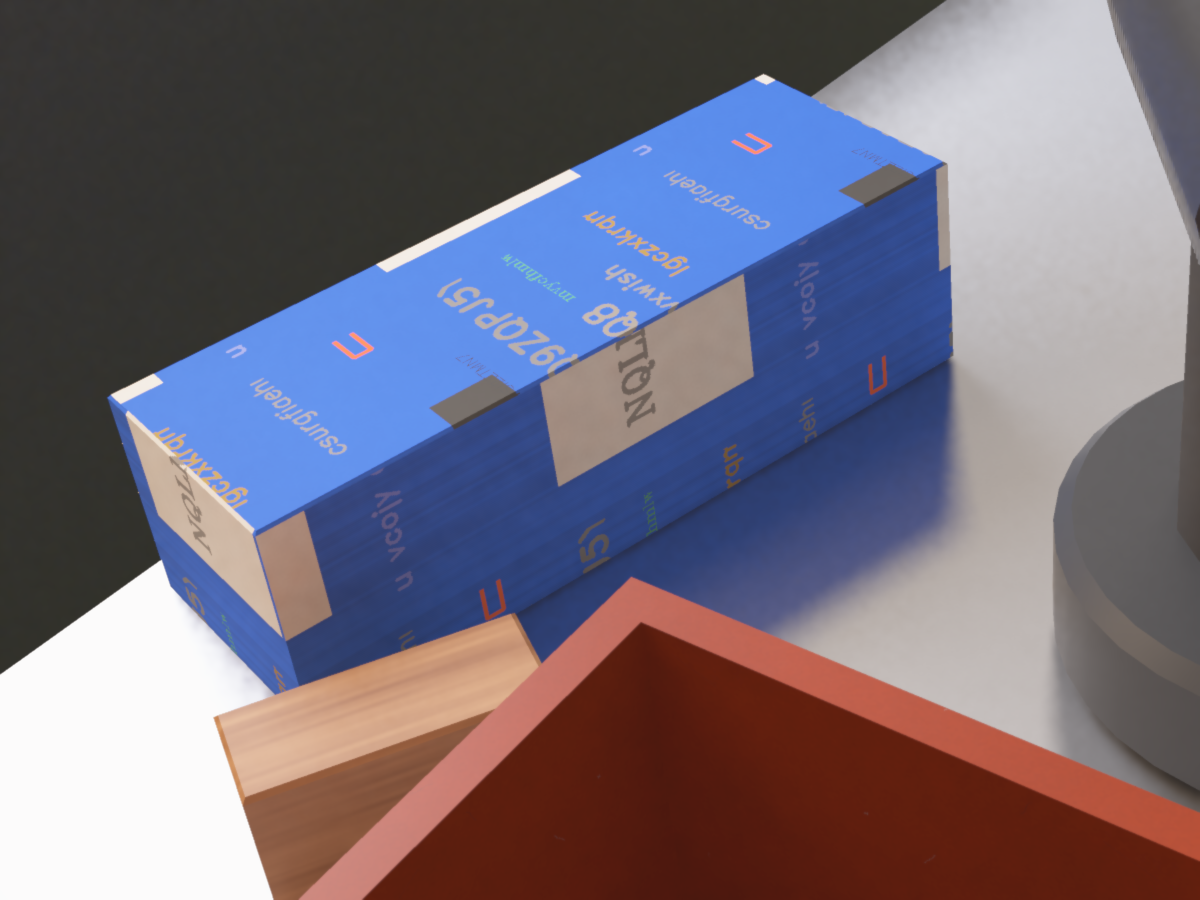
Give me the width of the box located at [541, 382], please. I need it in m. Reply in plain English.
That'd be about 0.095 metres.
In the real world, how long is the box located at [541, 382], in m? Reply in plain English.
Approximately 0.223 metres.
How much distance separates the camera from the block located at [361, 744], in m? Reply in plain English.
About 0.450 metres.
